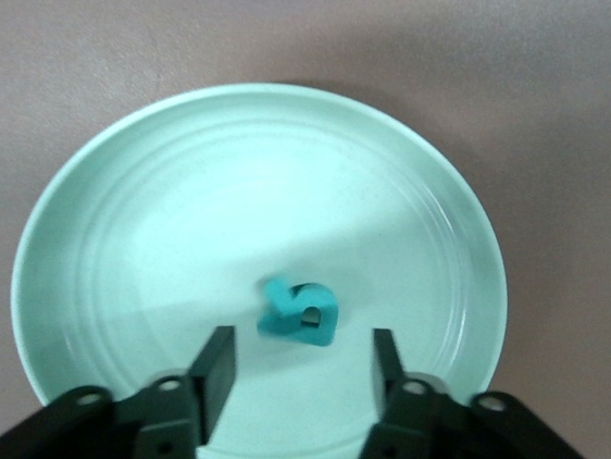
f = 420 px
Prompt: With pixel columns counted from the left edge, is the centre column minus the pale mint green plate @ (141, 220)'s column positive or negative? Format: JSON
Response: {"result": "positive"}

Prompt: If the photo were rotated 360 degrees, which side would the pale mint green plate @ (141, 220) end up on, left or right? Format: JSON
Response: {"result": "left"}

